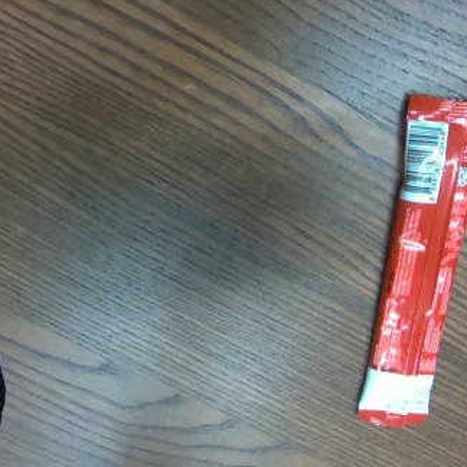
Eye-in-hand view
Query: In the wrist-mounted camera's frame, is an up or a down shift needed to point at the slim red sachet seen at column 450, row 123?
Result: Up
Query: Along the gripper's forward direction, how far do the fingertips have left to the slim red sachet?
Result: Approximately 0.113 metres
Query: how much left or right till im lined up with the slim red sachet
Result: Right 0.084 metres
